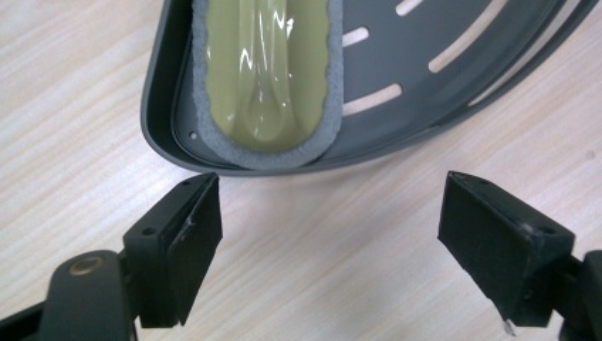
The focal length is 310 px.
the spot at pixel (446, 71) observed depth (centimetres) ... 19
depth at the spot at pixel (195, 323) (centimetres) ... 19
the tray seen at (455, 78) range from camera (centimetres) ... 19
depth at the spot at pixel (432, 36) (centimetres) ... 19
the spot at pixel (371, 195) distance from lens (centimetres) ... 19
point-to-point distance the spot at pixel (371, 195)–the spot at pixel (61, 235) (centimetres) ... 19
